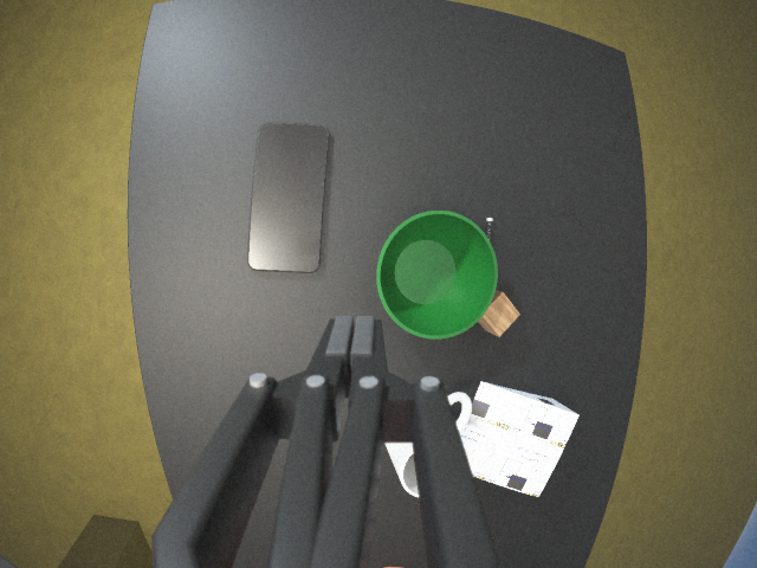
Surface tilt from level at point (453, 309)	58°
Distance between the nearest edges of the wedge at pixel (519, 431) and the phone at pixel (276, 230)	22 centimetres
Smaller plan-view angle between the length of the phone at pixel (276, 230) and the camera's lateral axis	86°
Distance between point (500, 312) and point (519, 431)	15 centimetres
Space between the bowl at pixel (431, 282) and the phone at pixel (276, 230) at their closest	6 centimetres
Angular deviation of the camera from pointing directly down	12°
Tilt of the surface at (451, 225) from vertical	25°
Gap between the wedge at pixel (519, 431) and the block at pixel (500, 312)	6 centimetres
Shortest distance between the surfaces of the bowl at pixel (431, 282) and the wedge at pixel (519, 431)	9 centimetres
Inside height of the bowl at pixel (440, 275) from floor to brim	4 centimetres
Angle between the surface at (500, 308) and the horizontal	0°
